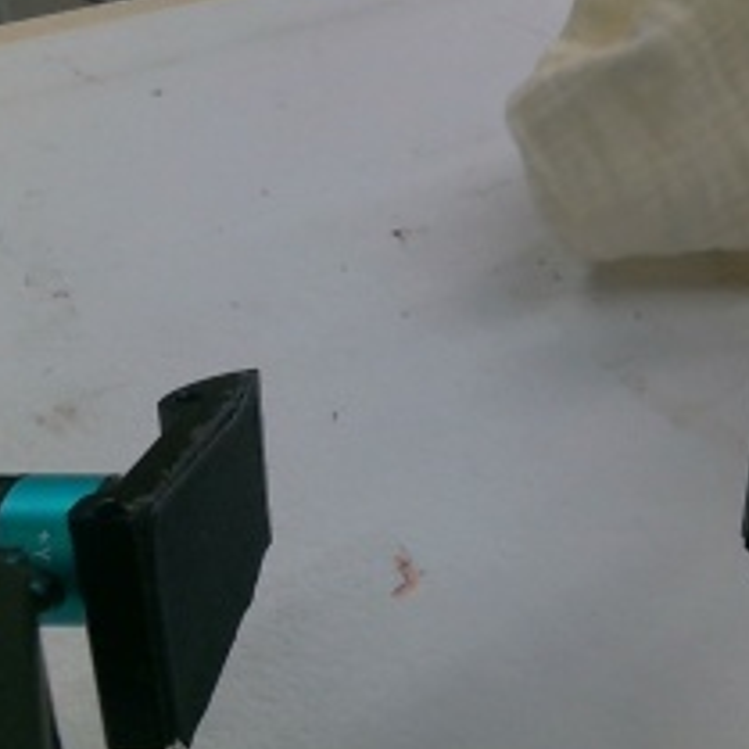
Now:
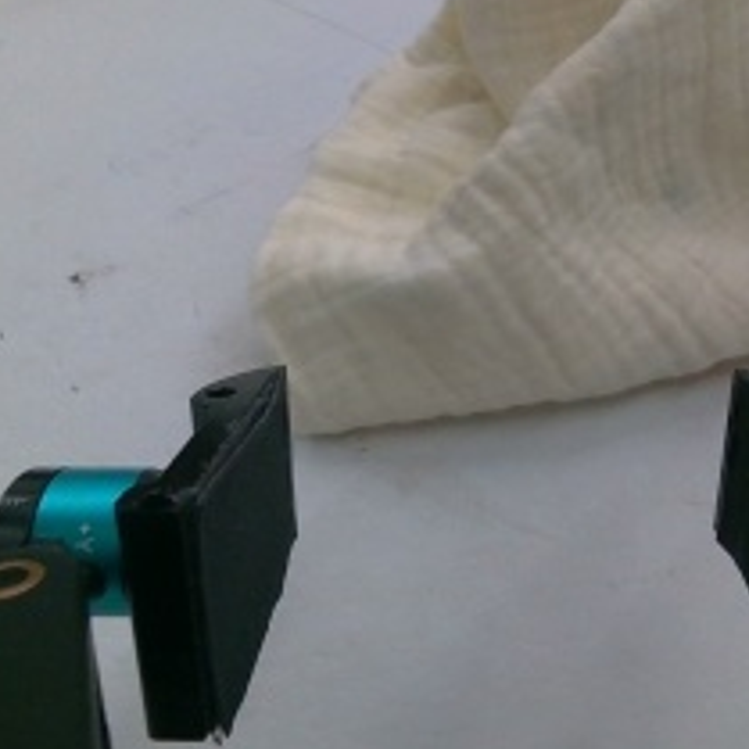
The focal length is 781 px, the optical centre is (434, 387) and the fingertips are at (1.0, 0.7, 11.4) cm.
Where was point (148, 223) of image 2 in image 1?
[450, 198]
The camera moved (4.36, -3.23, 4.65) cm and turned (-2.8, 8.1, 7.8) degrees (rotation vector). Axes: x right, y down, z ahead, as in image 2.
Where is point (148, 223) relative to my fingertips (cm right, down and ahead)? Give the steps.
In image 1: (450, 198)
Lens distortion: small
Corrected for the turn = (450, 198) rotated by (2.8, -8.1, -7.8) degrees = (310, 162)
Shift in x = 310 - 148 = 162 px
Pixels from centre = 310 - 434 = -124 px
Depth = (focal length * move right - pixels from centre * move ahead) / shift = (781 * 4.36 - (-124) * 4.65) / 162 = (3405.16 - (-576.6)) / 162 = 3981.76 / 162 = 24.6 cm
Right of the camera = (x - centre x) * depth / focal length = (148 - 434) * 24.6 / 781 = -9.0 cm
Down from the camera = (y - centre y) * depth / focal length = (223 - 387) * 24.6 / 781 = -5.2 cm
Offset = (right, down, depth) - fingertips = (-9.0, -5.2, 24.6) - (1.0, 0.7, 11.4) = (-10.0, -5.9, 13.2) cm
If I closed now, would that point be between the fingertips? no
